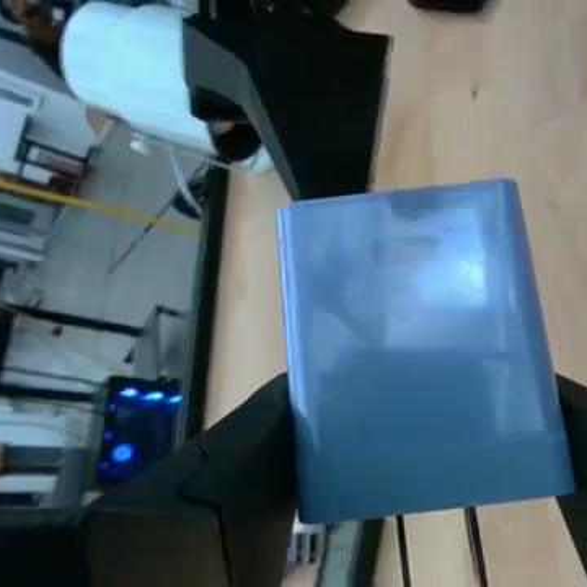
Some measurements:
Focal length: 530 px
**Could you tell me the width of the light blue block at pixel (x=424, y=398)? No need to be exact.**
43 millimeters

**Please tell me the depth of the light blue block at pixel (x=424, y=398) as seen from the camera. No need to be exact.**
86 millimeters

